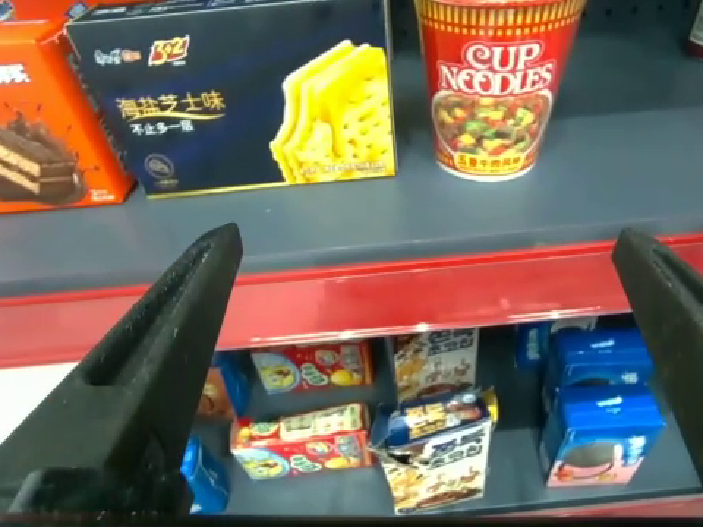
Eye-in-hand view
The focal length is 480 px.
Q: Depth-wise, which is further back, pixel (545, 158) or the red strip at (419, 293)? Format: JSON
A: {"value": "pixel (545, 158)"}
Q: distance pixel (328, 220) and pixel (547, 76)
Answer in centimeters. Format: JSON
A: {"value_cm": 14.2}
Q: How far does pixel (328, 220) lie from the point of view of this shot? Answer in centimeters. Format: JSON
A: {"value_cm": 28.1}
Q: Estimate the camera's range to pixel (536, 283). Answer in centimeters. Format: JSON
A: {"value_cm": 25.2}
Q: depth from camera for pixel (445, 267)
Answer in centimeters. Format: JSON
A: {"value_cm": 25.1}
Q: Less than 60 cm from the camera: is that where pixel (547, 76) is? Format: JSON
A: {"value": true}
